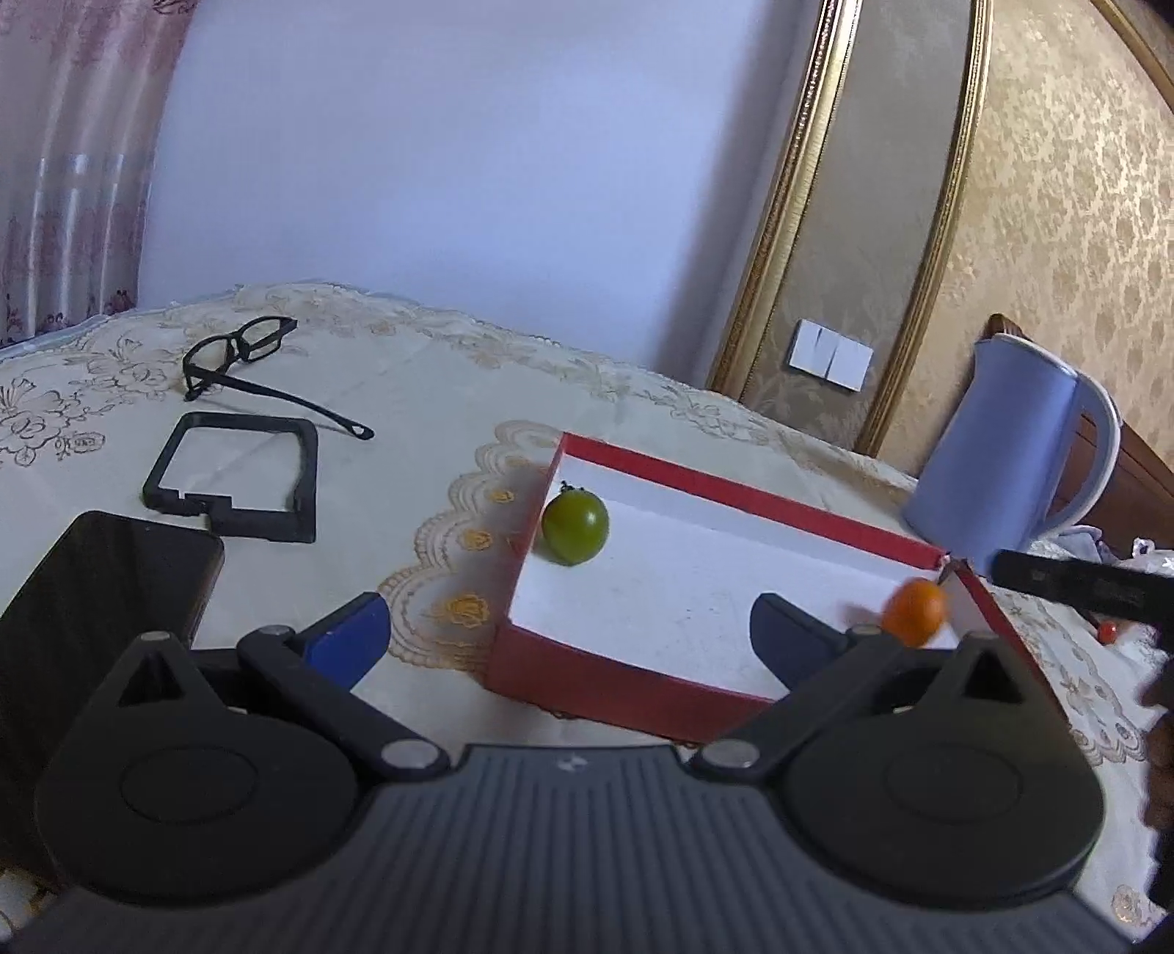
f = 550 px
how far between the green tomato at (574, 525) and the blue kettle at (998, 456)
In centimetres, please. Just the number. 43.6
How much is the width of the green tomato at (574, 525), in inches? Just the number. 1.4
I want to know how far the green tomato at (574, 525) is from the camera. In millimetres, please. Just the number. 258
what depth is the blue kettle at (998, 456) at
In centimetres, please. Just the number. 40.7
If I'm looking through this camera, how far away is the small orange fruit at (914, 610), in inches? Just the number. 9.2
